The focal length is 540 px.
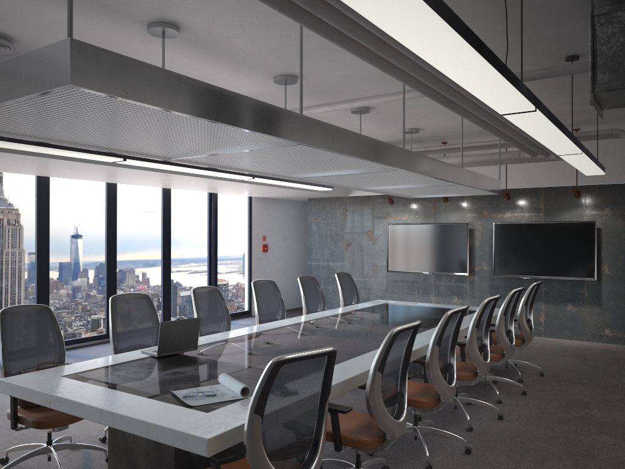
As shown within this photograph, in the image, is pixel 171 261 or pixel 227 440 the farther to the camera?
pixel 171 261

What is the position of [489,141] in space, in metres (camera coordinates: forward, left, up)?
(8.36, -2.74, 1.43)

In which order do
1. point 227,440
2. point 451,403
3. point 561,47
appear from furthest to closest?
point 451,403 → point 561,47 → point 227,440

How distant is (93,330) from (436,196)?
5722mm

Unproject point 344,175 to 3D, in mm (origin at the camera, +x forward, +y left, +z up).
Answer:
(5517, -327, 600)

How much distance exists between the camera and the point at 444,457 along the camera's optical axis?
4152mm

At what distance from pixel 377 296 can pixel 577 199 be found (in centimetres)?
406

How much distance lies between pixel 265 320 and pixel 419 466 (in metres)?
2.90

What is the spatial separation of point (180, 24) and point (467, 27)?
2.76 meters

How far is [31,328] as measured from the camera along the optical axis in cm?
406

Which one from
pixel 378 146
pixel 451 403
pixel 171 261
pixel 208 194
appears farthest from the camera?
pixel 208 194

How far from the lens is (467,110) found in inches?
193

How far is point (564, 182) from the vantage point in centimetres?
898

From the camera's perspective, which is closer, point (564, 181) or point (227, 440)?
point (227, 440)

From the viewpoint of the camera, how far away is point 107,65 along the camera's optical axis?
7.62 feet

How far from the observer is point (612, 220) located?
28.1 feet

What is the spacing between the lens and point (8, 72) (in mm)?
2441

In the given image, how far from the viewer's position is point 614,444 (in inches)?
174

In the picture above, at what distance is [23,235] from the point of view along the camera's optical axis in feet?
25.0

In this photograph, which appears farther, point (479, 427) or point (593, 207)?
point (593, 207)

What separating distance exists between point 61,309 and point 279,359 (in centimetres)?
675

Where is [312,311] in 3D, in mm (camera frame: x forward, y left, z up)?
(7123, -4, -1016)

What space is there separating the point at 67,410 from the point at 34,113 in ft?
5.47
